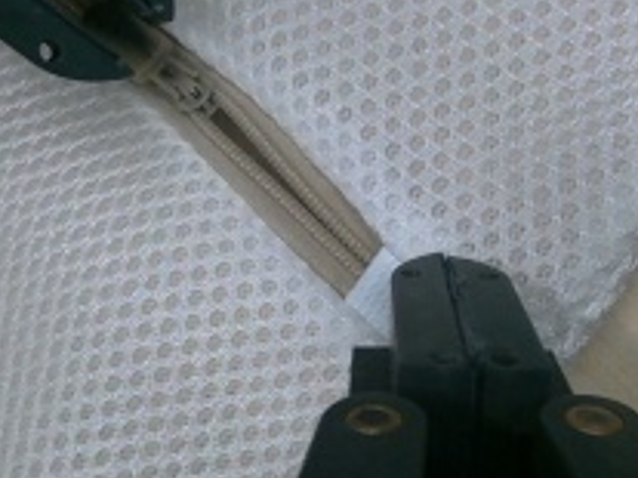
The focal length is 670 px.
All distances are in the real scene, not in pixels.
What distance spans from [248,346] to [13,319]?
0.161ft

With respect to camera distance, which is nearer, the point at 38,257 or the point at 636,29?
the point at 636,29

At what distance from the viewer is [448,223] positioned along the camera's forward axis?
0.365 ft

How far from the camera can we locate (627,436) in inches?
2.33

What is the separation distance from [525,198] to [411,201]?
19 mm

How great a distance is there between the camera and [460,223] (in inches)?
4.36

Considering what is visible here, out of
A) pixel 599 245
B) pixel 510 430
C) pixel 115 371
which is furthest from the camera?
pixel 115 371

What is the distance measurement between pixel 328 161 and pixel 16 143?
0.218 ft

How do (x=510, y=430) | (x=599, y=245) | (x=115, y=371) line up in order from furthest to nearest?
1. (x=115, y=371)
2. (x=599, y=245)
3. (x=510, y=430)

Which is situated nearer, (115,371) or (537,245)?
(537,245)

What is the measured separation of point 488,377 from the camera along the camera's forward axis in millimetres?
67

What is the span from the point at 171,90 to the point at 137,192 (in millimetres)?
20

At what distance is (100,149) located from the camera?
13.7 centimetres

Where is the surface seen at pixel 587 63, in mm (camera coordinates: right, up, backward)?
(45, 29, -110)

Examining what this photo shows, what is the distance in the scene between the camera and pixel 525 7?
0.12m

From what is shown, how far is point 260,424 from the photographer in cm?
11.7

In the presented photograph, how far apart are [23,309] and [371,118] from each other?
0.251ft

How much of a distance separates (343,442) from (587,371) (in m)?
0.06

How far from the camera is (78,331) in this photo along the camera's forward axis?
0.13 metres

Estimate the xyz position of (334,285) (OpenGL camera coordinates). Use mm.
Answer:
(3, -8, -117)

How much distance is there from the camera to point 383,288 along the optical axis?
11.0 cm

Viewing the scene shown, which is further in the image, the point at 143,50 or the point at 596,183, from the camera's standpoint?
the point at 143,50

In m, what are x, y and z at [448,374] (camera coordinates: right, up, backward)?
(0.014, -0.014, -0.068)
